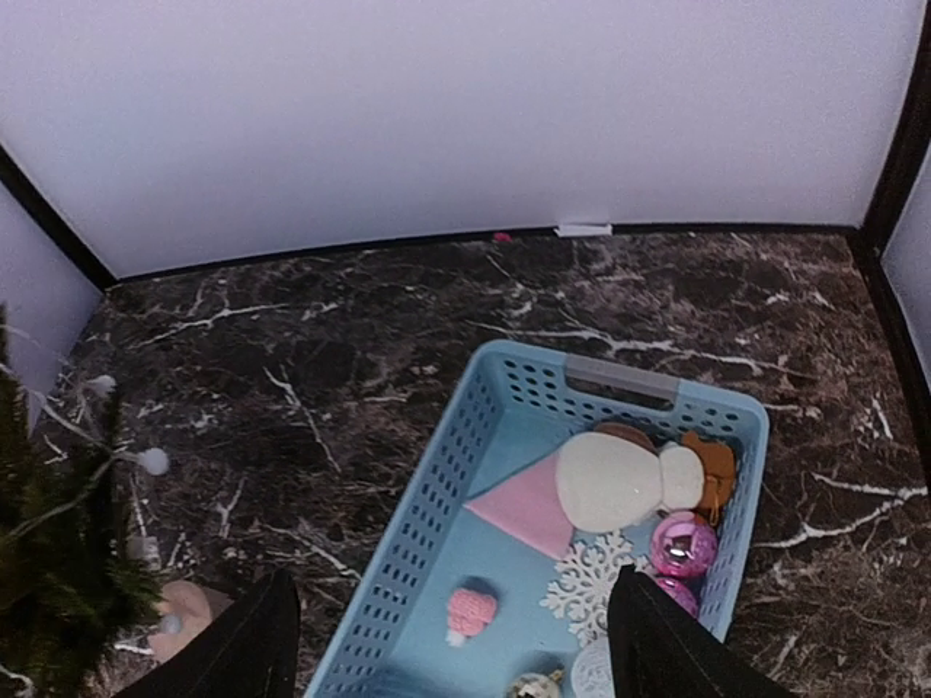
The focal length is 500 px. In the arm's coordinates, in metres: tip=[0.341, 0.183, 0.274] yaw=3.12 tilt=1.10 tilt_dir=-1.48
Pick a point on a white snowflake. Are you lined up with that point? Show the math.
White snowflake: at (589, 567)
Where the gripper would land, going straight down: (542, 645)
Error right in the image ≈ 0.038 m
Error up in the image ≈ 0.054 m
Image right, in the arm's axes = (cos(yaw), sin(yaw)) = (cos(3.12), sin(3.12)) = (-1.000, 0.022)
Image up, in the arm's axes = (-sin(yaw), cos(yaw)) = (-0.022, -1.000)
Move = error right × image right + error up × image up = 0.038 × (-1.000, 0.022) + 0.054 × (-0.022, -1.000) = (-0.039, -0.053) m
New position = tip + move = (0.341, 0.183) + (-0.039, -0.053) = (0.302, 0.130) m
Distance to move = √((-0.039)² + (-0.053)²) = 0.066 m
Lined up (within 0.02 m)? 0.066 ≥ 0.02, so no
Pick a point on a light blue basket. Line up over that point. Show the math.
Light blue basket: at (512, 410)
Where the gripper would land, going straight down: (542, 645)
Error right in the image ≈ -0.010 m
Error up in the image ≈ 0.191 m
Image right, in the arm's axes = (cos(yaw), sin(yaw)) = (cos(3.12), sin(3.12)) = (-1.000, 0.022)
Image up, in the arm's axes = (-sin(yaw), cos(yaw)) = (-0.022, -1.000)
Move = error right × image right + error up × image up = -0.010 × (-1.000, 0.022) + 0.191 × (-0.022, -1.000) = (0.006, -0.191) m
New position = tip + move = (0.341, 0.183) + (0.006, -0.191) = (0.347, -0.008) m
Distance to move = √(0.006² + (-0.191)²) = 0.191 m
Lined up already (within 0.02 m)? 0.191 ≥ 0.02, so no
